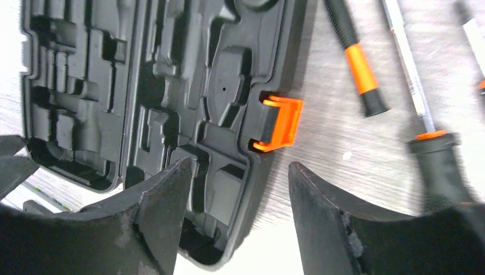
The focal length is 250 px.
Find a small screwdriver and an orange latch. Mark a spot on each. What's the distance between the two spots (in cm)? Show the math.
Small screwdriver: at (469, 22), depth ≈ 14.5 cm
Orange latch: at (290, 105), depth ≈ 15.7 cm
Difference across the image ≈ 11.4 cm
Depth difference = 15.7 - 14.5 = 1.2 cm
Straight-line distance = √(difference across the image² + depth difference²) = √(11.4² + 1.2²) = 11.5 cm
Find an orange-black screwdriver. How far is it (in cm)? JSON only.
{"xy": [344, 23], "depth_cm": 16.7}
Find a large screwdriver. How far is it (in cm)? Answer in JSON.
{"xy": [432, 146], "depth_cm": 14.3}
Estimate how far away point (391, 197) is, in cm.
17.3
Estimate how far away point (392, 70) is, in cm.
16.4
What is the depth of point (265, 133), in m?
0.154
